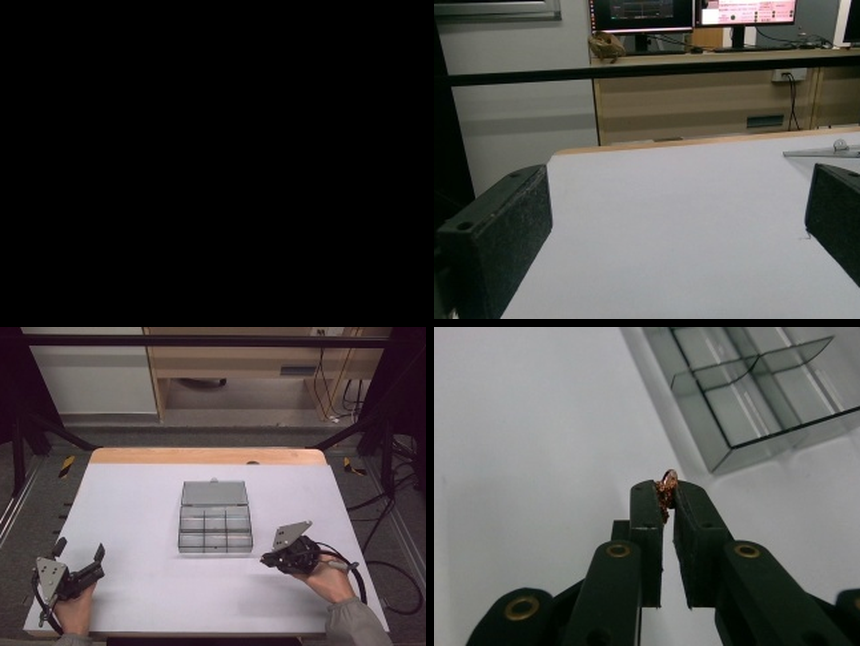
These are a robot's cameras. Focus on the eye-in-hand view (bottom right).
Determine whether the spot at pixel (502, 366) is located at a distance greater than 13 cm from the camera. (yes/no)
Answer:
yes
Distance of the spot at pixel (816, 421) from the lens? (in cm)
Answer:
about 14.9 cm
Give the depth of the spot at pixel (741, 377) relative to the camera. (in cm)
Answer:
about 20.1 cm
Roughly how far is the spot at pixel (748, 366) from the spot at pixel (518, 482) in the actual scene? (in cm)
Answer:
about 16.3 cm
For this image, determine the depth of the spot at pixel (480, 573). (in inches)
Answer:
about 5.8 in
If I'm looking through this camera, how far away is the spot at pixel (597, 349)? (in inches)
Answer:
about 8.0 in
